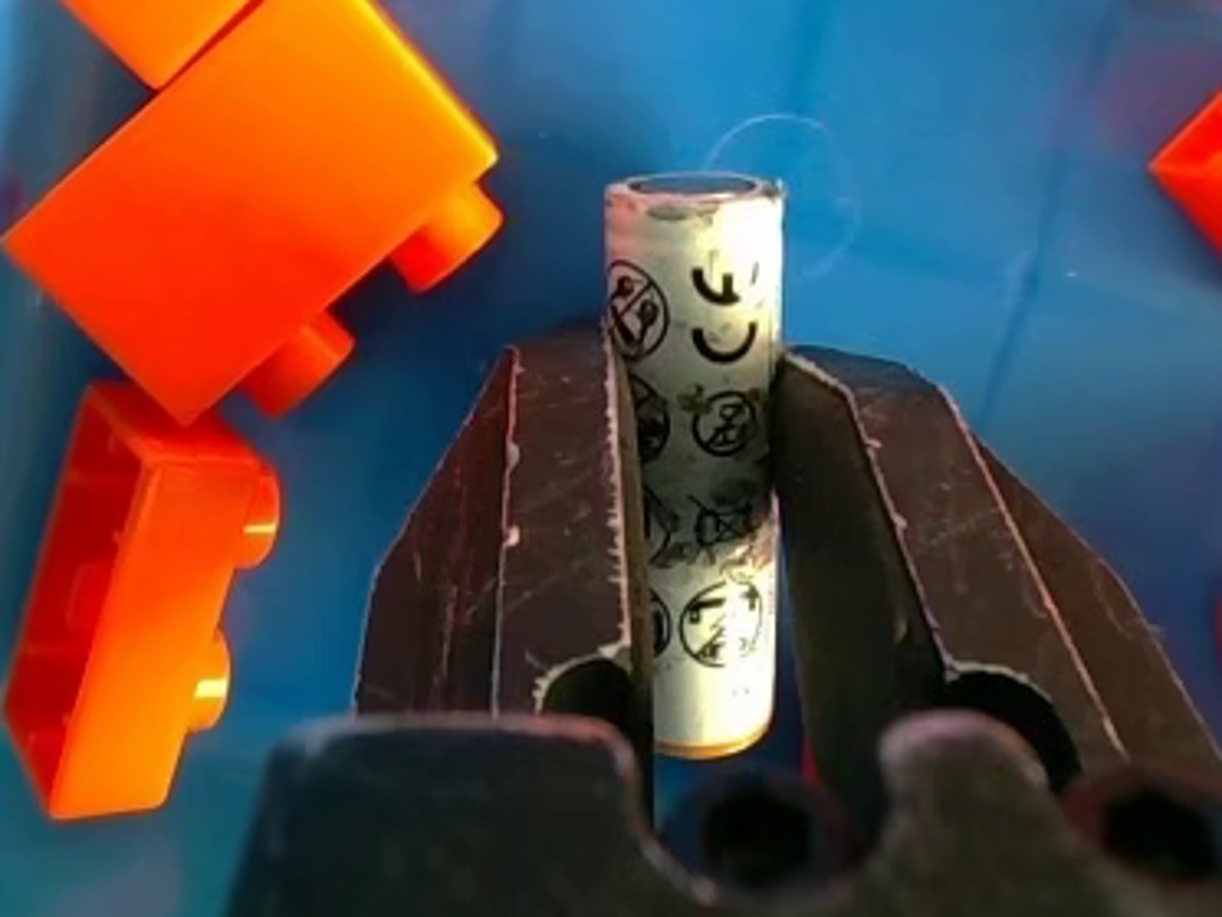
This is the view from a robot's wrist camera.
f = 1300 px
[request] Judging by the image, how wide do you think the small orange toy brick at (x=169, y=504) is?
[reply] 0.017 m or so.
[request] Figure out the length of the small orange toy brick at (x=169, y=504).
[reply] 0.035 m.
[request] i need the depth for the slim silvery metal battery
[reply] Roughly 0.109 m.
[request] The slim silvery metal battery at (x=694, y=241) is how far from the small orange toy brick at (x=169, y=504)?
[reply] Best guess: 0.048 m.
